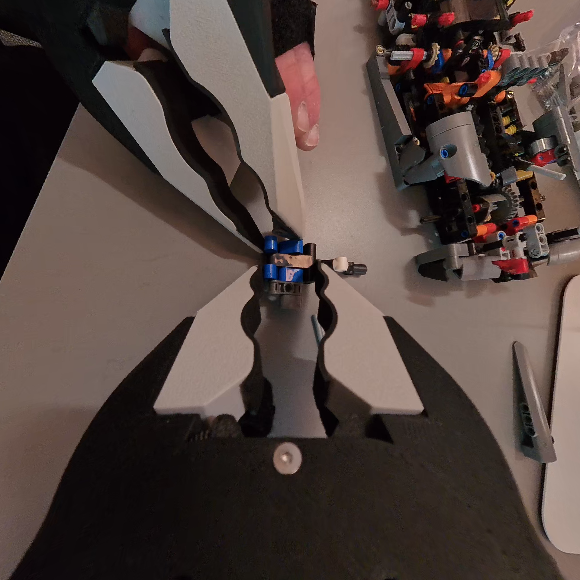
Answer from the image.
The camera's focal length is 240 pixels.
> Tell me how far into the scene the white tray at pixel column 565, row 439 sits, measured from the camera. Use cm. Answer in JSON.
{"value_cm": 19.9}
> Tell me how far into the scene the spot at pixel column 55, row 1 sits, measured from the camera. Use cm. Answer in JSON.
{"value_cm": 8.4}
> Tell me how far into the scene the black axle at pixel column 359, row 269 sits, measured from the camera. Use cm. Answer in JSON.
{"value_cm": 16.4}
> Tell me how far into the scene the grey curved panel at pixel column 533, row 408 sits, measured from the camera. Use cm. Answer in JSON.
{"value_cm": 18.5}
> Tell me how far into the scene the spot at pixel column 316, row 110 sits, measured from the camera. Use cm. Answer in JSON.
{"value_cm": 12.1}
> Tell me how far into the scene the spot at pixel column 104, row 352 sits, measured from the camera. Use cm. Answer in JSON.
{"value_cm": 13.3}
